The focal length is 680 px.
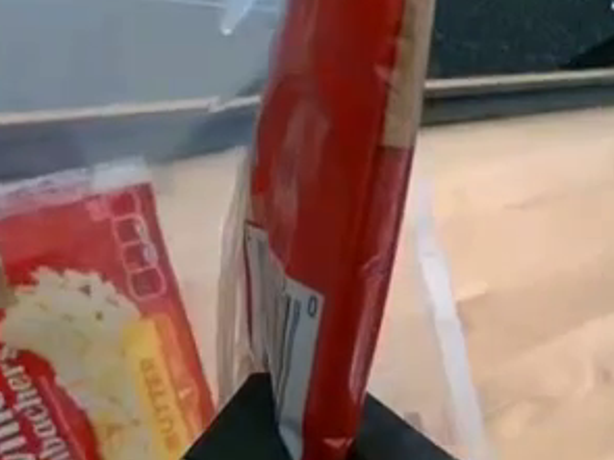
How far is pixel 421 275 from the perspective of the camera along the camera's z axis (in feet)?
1.37

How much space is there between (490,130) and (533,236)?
3.17 inches

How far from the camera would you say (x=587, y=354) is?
499mm

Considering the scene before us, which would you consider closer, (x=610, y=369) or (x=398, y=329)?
(x=398, y=329)

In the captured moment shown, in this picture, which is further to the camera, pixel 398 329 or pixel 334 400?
pixel 398 329

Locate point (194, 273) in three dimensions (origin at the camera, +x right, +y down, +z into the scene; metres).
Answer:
(-0.055, 0.022, 0.326)

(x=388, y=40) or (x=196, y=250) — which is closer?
(x=388, y=40)

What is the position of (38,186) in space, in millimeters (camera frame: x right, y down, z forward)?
(-108, -18, 264)

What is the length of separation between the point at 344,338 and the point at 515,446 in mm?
395

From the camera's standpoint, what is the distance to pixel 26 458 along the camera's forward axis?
8.15 inches

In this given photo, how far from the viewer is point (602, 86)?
0.58 meters

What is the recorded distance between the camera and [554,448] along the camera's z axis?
1.489ft

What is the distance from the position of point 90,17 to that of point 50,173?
116mm

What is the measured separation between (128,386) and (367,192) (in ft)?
0.59

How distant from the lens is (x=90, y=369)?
22.7 centimetres

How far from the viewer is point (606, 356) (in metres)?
0.51

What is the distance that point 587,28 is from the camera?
45.40 inches

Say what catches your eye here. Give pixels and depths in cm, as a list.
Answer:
- popcorn bag (313, 458): 7.7 cm
